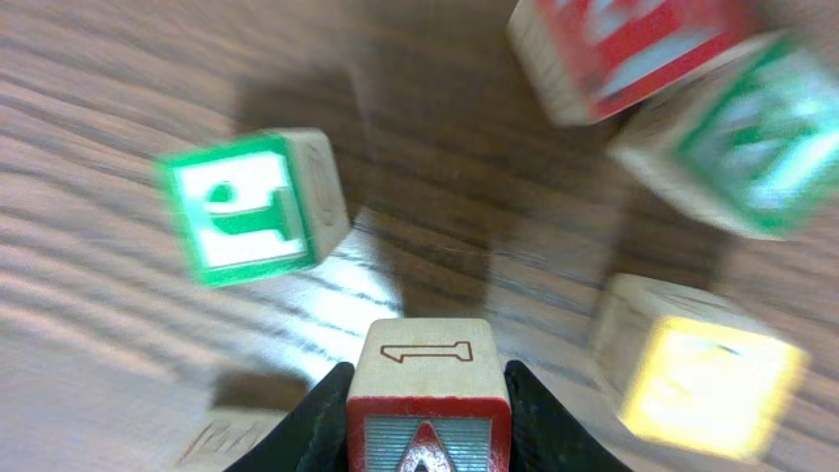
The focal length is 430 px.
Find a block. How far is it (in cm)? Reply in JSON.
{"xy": [254, 194], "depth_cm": 9.1}
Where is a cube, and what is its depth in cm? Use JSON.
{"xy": [700, 373], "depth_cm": 9.5}
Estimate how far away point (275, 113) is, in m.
0.116
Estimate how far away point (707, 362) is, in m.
0.094
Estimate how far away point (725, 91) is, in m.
0.081
